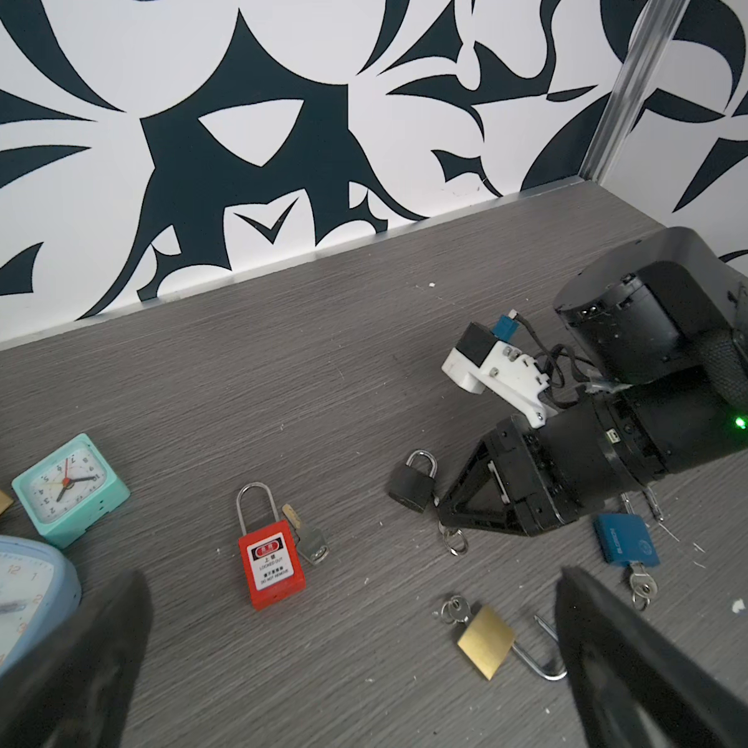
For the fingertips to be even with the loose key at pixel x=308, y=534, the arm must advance 180 millimetres.
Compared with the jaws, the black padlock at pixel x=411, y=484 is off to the right.
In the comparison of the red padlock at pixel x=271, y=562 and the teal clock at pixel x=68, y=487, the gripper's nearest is the red padlock.
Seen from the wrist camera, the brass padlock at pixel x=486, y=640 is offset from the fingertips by 97 millimetres right.
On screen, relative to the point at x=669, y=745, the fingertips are higher.
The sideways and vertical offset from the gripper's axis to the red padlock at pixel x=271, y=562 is 53 millimetres left and 175 millimetres down.
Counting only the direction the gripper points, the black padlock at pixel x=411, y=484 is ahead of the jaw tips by 210 millimetres.
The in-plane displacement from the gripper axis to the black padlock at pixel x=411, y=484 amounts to 57 millimetres right and 161 millimetres down.
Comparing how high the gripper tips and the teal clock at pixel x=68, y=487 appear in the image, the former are lower.
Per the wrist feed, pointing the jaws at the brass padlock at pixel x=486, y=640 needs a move down.
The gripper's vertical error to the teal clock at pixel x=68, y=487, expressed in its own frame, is 144 millimetres down.
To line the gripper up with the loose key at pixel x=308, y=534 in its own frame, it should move 28 millimetres left and 182 millimetres down.
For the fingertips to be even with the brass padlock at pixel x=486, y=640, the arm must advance 113 millimetres.
